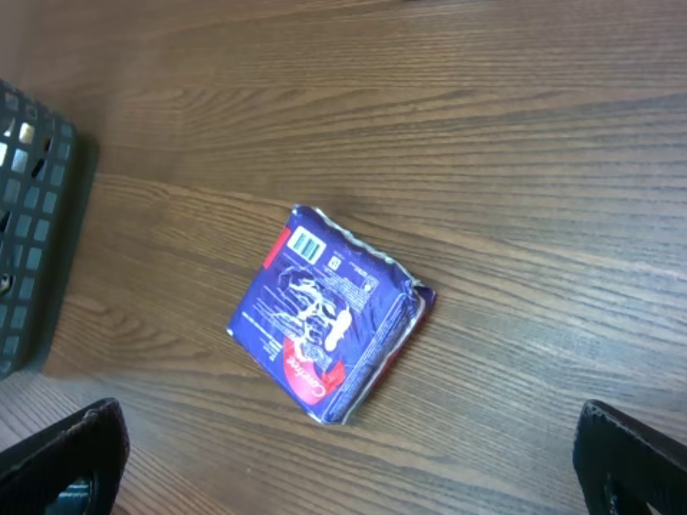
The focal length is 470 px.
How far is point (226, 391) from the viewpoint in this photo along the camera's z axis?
447 mm

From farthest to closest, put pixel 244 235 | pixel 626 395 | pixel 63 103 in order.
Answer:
pixel 63 103
pixel 244 235
pixel 626 395

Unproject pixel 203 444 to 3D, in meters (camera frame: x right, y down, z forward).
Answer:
(-0.134, 0.180, 0.448)

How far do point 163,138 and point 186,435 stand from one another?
1.167 feet

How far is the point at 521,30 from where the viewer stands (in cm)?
37.3

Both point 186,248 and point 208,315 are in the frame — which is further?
point 186,248

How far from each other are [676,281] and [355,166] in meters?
0.26

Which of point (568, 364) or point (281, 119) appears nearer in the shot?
point (568, 364)

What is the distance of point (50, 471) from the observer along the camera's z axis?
0.238 ft

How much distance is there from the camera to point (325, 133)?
453 millimetres

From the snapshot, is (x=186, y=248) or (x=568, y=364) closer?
(x=568, y=364)

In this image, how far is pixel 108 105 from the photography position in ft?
2.19

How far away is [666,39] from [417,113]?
0.18 metres

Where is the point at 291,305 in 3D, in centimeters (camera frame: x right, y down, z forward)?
(-4.0, 3.7, 35.6)

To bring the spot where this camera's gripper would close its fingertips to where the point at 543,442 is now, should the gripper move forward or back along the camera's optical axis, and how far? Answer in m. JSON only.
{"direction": "forward", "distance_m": 0.209}

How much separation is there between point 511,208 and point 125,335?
1.453 feet

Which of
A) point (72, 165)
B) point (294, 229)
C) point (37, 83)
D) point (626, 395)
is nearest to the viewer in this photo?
point (626, 395)

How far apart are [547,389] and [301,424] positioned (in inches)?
7.95

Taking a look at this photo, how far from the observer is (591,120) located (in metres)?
0.33

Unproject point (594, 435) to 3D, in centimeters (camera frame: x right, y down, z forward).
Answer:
(4.8, 3.4, 8.7)

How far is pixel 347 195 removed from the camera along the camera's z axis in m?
0.42

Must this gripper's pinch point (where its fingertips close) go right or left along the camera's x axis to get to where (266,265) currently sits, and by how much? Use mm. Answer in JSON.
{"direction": "left", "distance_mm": 62}

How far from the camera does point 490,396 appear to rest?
0.33 m

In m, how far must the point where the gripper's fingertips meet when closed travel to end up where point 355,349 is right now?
0.23

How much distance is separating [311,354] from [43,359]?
46.3 cm

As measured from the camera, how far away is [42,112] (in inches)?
22.72

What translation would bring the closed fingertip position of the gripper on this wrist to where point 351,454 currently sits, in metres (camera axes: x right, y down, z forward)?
(0.006, 0.122, 0.274)
